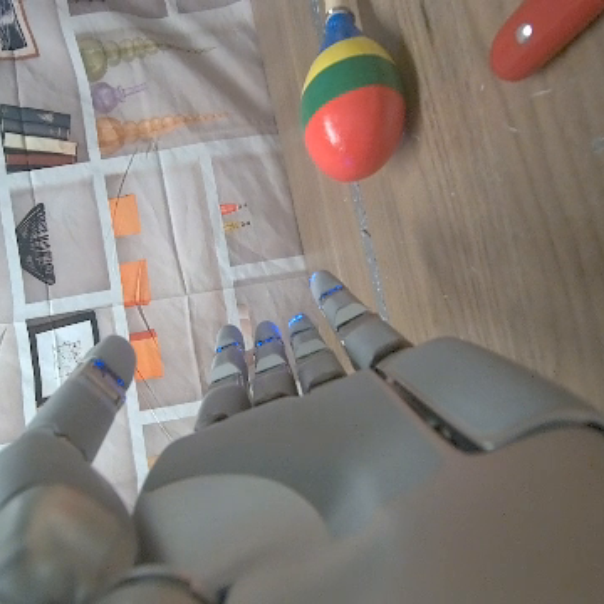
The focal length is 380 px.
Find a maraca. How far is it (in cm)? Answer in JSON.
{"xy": [353, 89], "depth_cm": 18.4}
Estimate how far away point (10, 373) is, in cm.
51.9
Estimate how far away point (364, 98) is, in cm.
18.3
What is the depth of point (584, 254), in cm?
12.1
